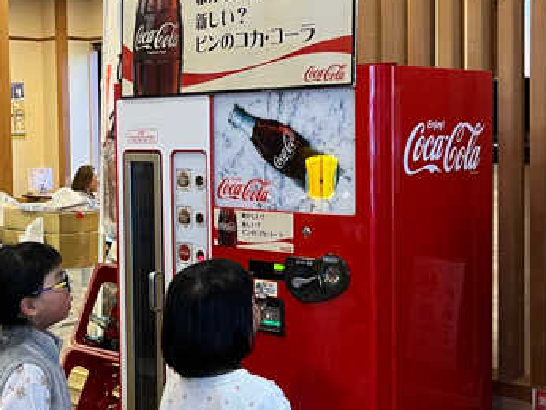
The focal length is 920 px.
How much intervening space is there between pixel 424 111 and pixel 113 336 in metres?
1.48

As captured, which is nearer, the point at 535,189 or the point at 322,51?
the point at 322,51

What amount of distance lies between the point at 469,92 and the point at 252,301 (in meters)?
0.79

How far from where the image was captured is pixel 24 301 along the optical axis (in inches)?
86.3

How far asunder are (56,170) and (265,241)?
36.8 ft

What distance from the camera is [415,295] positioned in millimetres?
2155

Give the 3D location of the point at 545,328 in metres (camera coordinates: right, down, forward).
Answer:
(0.69, 0.31, 2.49)

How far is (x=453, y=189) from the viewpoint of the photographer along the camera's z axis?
7.44 ft

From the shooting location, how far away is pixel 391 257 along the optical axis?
2.08m

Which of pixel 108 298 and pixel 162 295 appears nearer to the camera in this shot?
pixel 162 295

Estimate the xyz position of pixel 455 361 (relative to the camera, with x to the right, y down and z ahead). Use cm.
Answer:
(43, 37, 230)

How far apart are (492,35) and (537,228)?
1.80ft

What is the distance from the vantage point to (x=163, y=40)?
243cm

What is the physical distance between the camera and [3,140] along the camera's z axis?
5.20m

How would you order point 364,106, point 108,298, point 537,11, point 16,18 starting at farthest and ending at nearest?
point 16,18 → point 108,298 → point 537,11 → point 364,106

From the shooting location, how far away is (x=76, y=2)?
13221 mm

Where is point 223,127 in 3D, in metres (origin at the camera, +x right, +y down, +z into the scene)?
(-0.12, -0.19, 2.32)

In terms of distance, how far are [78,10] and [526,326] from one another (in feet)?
38.0

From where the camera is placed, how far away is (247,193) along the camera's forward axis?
2.27m

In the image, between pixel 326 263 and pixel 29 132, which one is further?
pixel 29 132

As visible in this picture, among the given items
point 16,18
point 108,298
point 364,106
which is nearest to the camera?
point 364,106

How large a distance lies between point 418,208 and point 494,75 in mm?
621

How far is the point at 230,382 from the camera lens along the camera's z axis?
190 centimetres
